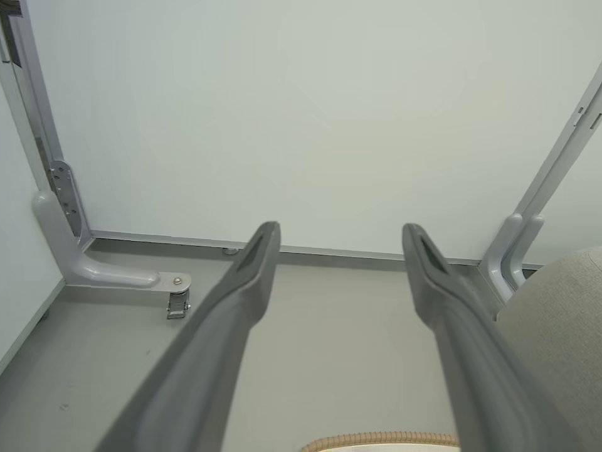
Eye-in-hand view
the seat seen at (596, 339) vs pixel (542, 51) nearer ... The seat seen at (596, 339).
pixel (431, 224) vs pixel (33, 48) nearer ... Pixel (33, 48).
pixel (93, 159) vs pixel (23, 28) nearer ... Pixel (23, 28).
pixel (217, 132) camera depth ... 55.6 cm.
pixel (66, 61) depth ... 48.1 cm.
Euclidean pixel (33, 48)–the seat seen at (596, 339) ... 91.7 cm.
